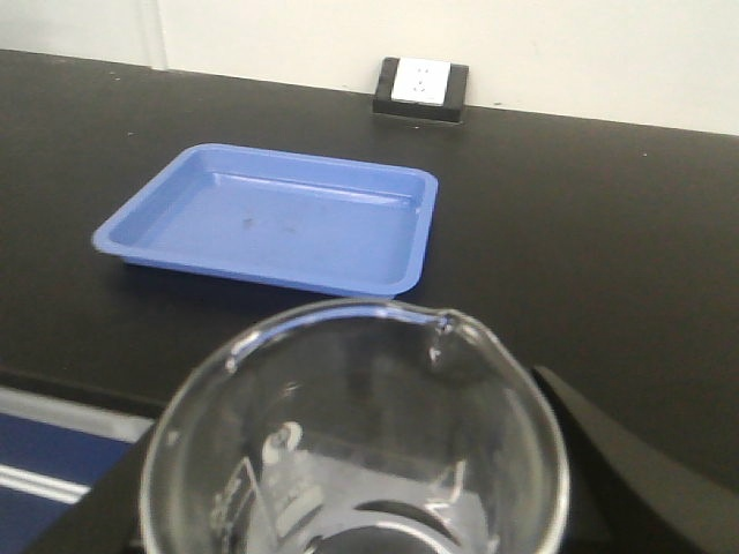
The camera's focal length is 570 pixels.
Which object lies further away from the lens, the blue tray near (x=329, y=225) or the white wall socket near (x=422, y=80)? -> That would be the white wall socket.
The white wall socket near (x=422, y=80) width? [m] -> I'd put it at 0.085m.
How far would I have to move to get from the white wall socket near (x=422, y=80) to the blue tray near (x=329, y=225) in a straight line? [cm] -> About 41.4cm, straight-line.
